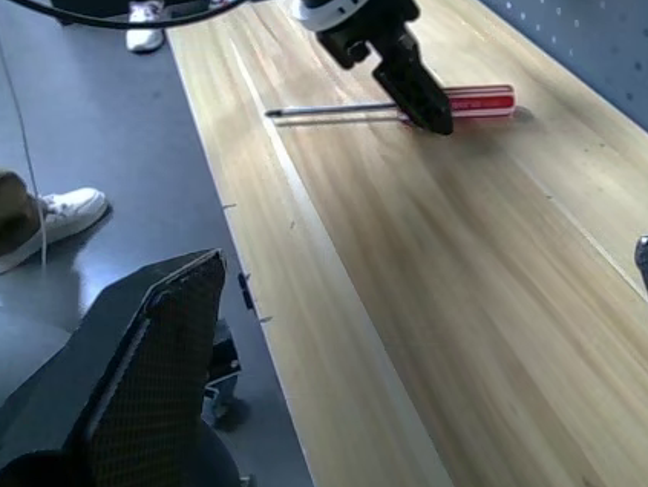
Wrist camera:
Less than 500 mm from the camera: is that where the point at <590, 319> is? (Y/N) Y
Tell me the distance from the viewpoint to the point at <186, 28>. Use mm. I'd say 592 mm.
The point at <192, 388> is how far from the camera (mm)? About 86 mm.
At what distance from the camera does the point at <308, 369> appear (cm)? Roughly 30 cm from the viewpoint.
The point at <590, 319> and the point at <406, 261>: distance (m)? 0.10 m or so.
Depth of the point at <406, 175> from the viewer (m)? About 0.40 m.
